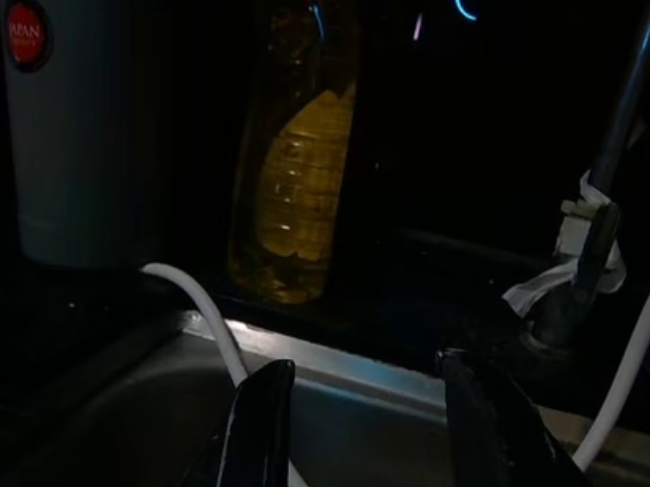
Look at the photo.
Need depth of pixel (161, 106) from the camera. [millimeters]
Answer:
Seen from the camera, pixel (161, 106) lies at a depth of 430 mm.
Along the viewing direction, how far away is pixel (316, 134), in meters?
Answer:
The depth of pixel (316, 134) is 0.429 m.
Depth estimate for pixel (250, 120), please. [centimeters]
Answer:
The distance between the lens and pixel (250, 120) is 44.8 cm.
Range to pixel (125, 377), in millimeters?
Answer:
Pixel (125, 377) appears at a camera distance of 381 mm.
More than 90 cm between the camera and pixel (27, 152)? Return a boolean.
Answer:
false
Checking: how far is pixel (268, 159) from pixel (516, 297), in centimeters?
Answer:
Straight-line distance, pixel (268, 159) to pixel (516, 297): 19.1 cm.
